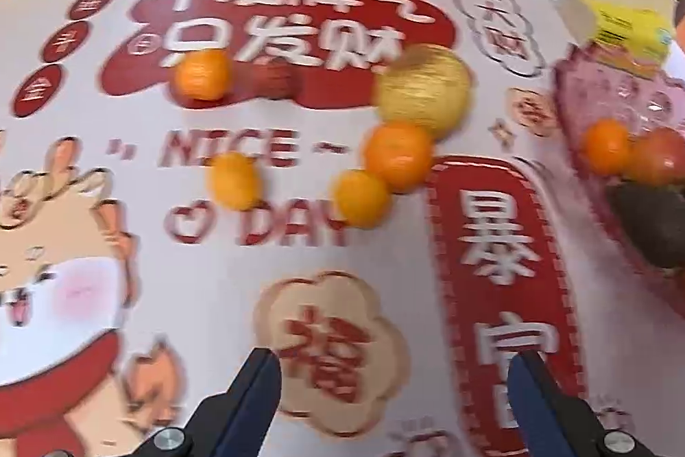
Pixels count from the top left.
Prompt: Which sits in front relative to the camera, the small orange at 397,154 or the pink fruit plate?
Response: The small orange is nearer the lens.

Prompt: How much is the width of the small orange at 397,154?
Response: Something like 4.2 cm.

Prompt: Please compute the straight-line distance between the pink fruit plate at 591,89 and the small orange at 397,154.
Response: They're about 19.8 cm apart.

